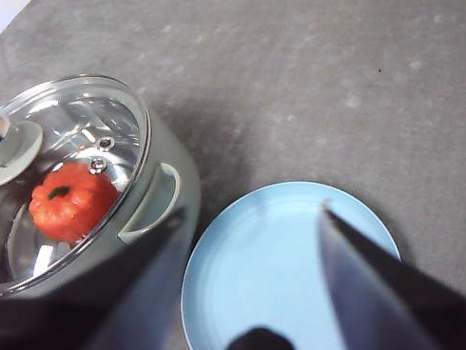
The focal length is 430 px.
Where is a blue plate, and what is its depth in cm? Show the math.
Position in the image: (253, 274)
Endpoints: (290, 182), (290, 340)
Size in pixels = 340 − 182 = 158 px
Physical size ≈ 14.4 cm
Distance = focal length × physical size ÷ size in pixels = 430 × 14.4 ÷ 158 = 39.2 cm
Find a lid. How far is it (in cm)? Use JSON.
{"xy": [76, 131], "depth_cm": 49.0}
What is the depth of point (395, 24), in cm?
56.0
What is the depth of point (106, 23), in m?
0.795
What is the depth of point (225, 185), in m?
0.489
